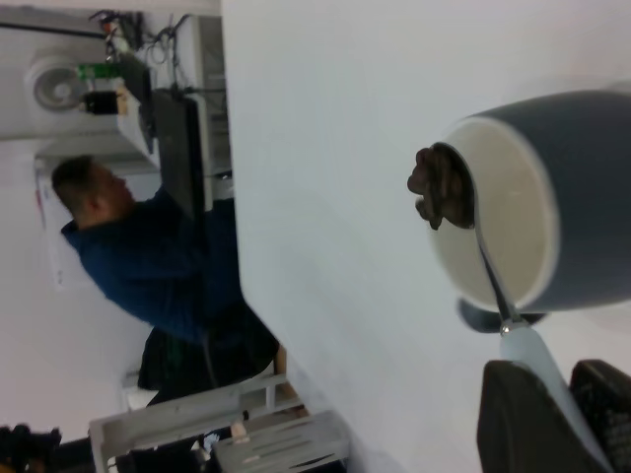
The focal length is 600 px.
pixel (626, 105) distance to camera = 238 mm
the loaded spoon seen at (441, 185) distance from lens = 168 mm
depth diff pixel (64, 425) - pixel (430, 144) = 2555 mm
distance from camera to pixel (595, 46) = 276 mm
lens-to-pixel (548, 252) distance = 212 mm
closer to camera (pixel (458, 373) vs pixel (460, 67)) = pixel (460, 67)
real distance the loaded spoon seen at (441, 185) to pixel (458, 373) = 282 mm
